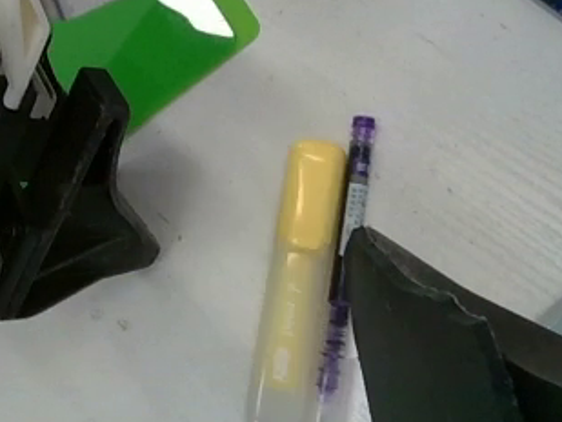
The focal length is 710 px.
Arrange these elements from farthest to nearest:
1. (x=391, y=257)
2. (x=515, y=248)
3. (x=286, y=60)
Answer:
(x=286, y=60) → (x=515, y=248) → (x=391, y=257)

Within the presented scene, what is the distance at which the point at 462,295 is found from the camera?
111mm

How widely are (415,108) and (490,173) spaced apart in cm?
4.0

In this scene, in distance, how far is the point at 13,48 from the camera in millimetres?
194

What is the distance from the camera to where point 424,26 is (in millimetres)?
301

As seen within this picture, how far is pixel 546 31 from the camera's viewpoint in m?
0.286

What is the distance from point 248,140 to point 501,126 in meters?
0.105

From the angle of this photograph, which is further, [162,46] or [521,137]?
[162,46]

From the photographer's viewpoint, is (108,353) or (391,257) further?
(108,353)

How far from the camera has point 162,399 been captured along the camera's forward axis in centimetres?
31.5

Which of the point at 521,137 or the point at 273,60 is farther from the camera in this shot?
the point at 273,60

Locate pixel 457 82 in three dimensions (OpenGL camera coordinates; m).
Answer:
(0.070, 0.052, -0.294)

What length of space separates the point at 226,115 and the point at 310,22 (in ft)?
0.184

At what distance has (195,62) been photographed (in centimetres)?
33.4

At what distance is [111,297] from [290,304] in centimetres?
9.1

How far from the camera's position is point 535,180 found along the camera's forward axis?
0.279 metres

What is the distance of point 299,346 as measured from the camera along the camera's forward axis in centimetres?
29.5

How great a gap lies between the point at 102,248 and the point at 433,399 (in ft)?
0.656

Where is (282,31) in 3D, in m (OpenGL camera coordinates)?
(0.001, 0.082, -0.322)

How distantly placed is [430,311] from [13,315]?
0.190 metres

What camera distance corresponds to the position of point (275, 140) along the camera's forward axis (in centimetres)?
31.5

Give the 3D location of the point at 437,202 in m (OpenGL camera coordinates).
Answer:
(0.061, 0.004, -0.290)

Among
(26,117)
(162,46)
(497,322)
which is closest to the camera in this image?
(497,322)
